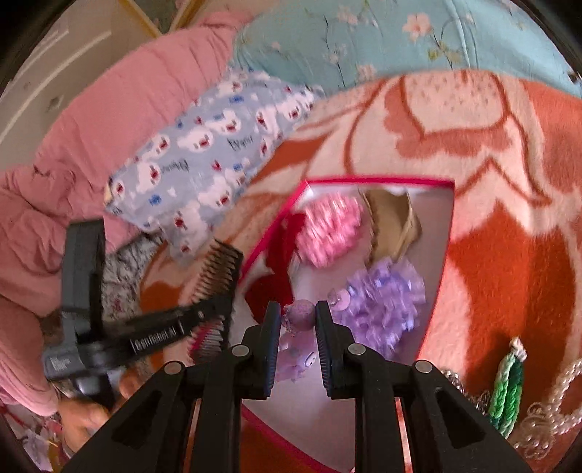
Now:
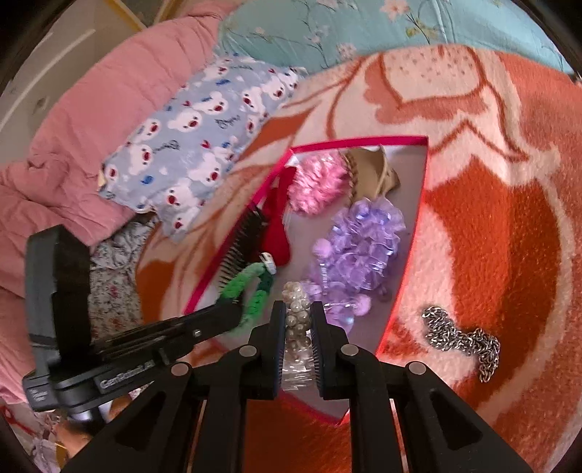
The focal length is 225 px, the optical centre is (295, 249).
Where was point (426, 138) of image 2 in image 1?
[452, 182]
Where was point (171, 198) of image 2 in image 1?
[179, 221]
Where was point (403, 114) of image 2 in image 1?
[425, 147]
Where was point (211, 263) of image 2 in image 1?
hidden
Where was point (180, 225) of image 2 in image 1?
[187, 249]
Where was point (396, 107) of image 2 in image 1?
[418, 138]
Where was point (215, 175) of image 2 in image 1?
[225, 199]
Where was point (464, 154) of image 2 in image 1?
[488, 198]
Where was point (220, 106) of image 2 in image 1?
[233, 126]
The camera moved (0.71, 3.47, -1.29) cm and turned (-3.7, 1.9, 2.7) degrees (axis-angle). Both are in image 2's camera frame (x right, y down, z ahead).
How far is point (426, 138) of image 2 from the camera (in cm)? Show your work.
In image 1: (452, 182)
Lens distortion: too large to triangulate
Depth by eye ≈ 20.0 cm
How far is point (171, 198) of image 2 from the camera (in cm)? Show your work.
In image 1: (179, 221)
Lens distortion: too large to triangulate
Depth by eye ≈ 40.8 cm
